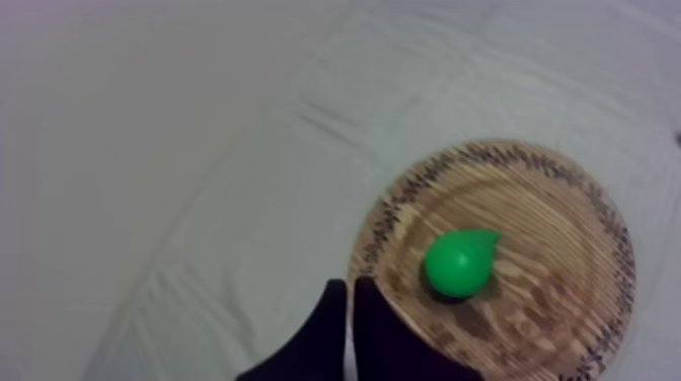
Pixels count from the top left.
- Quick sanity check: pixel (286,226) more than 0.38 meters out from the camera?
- Yes
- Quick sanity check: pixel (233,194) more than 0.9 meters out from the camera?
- No
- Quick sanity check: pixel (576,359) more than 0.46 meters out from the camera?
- No
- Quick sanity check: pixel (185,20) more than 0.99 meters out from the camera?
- No
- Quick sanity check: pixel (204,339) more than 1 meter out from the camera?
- No
